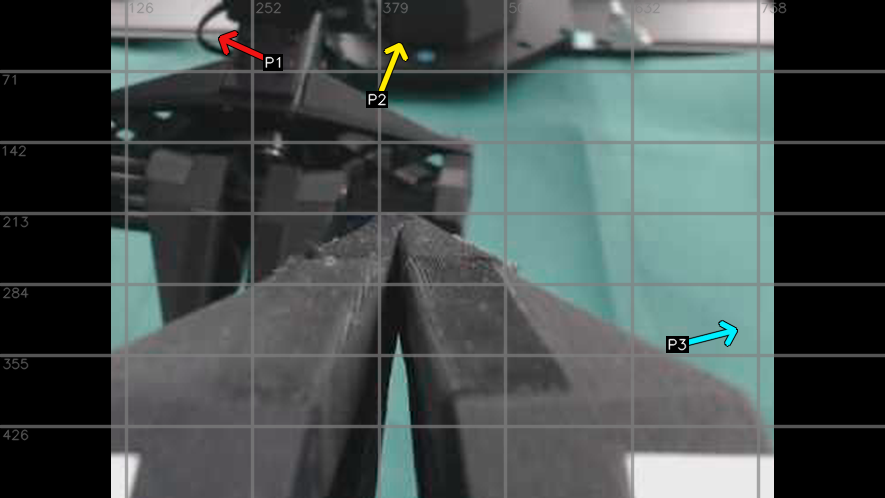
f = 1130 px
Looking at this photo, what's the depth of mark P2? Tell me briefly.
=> Around 71.0 cm.
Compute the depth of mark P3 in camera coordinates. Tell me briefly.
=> The camera is 55.0 cm from mark P3.
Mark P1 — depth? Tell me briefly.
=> Somewhere near 73.7 cm.
